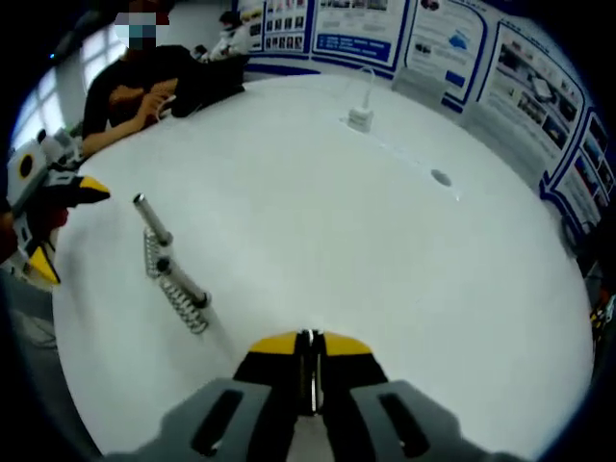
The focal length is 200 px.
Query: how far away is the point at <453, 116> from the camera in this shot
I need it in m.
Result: 1.221 meters
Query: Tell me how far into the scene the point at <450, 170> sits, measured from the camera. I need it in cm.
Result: 28.7 centimeters
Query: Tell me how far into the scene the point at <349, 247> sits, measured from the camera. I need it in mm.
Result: 173 millimeters
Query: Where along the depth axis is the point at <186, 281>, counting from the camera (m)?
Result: 0.105 meters
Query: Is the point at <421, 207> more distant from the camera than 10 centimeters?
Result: yes
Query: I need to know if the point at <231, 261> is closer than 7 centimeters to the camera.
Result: no
